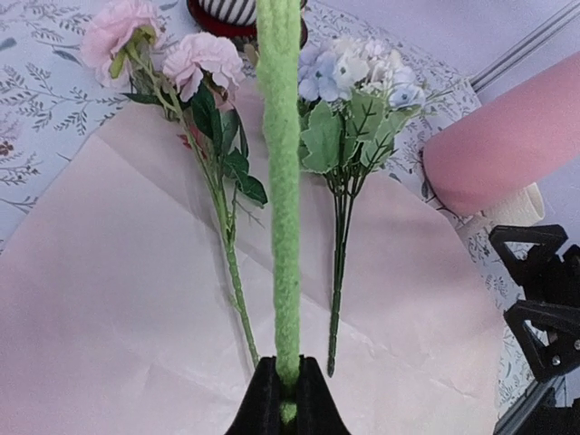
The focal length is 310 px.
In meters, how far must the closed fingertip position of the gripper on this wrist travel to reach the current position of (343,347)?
0.165

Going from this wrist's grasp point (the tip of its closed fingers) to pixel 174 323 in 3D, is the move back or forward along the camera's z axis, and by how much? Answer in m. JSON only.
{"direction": "forward", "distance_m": 0.098}

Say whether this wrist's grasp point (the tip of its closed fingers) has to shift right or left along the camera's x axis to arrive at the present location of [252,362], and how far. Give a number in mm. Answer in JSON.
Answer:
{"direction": "left", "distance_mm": 25}

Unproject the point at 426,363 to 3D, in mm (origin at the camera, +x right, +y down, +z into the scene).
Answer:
(144, 155, 272)

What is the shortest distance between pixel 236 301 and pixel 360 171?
0.489 ft

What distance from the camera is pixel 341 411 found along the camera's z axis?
0.717ft

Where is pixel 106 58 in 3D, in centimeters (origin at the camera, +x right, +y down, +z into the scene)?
(-14.3, -12.3, 19.5)

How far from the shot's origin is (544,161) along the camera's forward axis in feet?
0.832

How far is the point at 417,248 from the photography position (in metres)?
0.317

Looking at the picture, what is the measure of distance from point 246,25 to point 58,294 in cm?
32.0

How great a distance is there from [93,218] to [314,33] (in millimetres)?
379

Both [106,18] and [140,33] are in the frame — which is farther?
[140,33]

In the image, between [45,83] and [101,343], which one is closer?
[101,343]

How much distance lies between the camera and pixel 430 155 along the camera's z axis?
36.7 centimetres

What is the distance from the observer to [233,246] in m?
0.219

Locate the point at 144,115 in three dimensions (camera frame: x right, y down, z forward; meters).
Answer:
(-0.121, -0.083, 0.234)

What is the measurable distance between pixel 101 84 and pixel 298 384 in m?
0.278

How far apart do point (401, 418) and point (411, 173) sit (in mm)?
284

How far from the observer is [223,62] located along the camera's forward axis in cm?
22.9

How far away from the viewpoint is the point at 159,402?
0.547 ft

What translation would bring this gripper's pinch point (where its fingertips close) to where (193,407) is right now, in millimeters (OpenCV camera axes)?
(-64, 80, 81)

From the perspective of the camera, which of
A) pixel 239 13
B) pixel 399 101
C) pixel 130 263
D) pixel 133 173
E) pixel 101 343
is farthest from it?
pixel 239 13

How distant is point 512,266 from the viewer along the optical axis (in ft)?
0.732

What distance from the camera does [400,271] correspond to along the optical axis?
29.7cm

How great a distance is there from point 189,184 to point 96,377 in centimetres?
15.8

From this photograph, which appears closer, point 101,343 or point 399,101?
point 101,343

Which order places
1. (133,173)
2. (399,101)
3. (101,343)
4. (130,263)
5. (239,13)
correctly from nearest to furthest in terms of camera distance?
(101,343) → (130,263) → (133,173) → (399,101) → (239,13)
